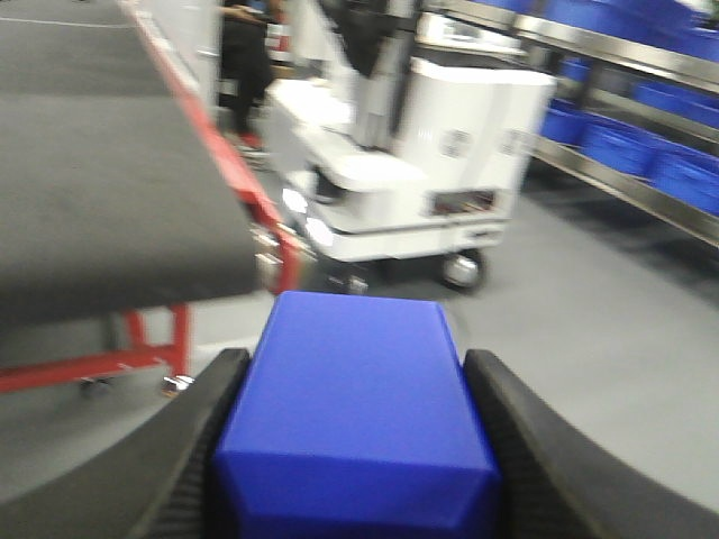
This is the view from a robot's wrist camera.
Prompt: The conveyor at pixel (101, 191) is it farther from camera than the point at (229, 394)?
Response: Yes

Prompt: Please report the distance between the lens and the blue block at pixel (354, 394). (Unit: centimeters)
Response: 10.3 centimeters

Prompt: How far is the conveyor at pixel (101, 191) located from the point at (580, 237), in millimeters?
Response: 2637 millimeters

